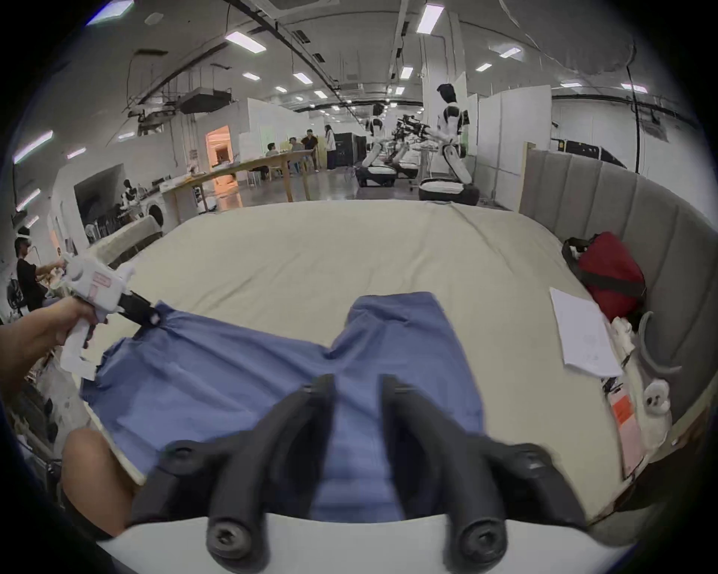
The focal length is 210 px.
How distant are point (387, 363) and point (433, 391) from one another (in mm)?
69

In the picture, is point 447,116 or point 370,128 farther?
point 370,128

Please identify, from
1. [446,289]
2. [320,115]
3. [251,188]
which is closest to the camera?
[446,289]

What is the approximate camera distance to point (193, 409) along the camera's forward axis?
19.1 cm

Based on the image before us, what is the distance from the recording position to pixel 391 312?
0.320 metres

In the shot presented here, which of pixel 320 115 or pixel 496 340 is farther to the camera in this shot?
pixel 320 115

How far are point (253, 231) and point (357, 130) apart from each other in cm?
773.8

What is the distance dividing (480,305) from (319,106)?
8678mm

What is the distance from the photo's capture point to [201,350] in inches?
10.70

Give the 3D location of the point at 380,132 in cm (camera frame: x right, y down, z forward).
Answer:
(36.1, -258.9, 292.4)

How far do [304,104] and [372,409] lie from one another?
29.213 feet

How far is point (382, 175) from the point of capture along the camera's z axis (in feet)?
10.976

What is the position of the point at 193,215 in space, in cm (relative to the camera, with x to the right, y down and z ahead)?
(-230.6, -99.9, 224.4)

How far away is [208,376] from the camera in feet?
0.775

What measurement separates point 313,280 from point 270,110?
27.883 ft

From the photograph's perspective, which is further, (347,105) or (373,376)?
(347,105)

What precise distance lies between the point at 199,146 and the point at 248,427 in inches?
352.80

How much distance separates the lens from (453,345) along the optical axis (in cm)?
27.1

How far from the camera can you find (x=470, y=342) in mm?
279

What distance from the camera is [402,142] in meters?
3.838

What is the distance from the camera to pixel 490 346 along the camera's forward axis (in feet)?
0.880

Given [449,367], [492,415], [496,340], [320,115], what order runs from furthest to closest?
[320,115], [496,340], [449,367], [492,415]

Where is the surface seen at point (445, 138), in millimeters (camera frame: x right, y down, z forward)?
(895, -1544, 1741)
